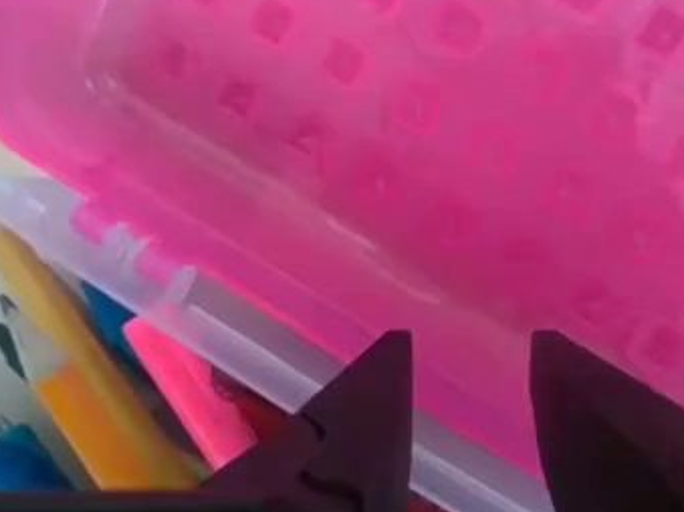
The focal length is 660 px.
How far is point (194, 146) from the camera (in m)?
0.140
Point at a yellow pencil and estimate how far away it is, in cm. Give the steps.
Pixel: (132, 458)
Endpoints: (31, 383), (96, 339)
Size in the image = sqrt((96 - 31)^2 + (383 - 339)^2) = 78 px
Actual size: about 1.4 cm
Distance = focal length * actual size / size in the image = 660 * 1.4 / 78 = 11.8 cm
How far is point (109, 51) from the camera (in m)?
0.143
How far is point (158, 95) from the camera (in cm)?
14.2
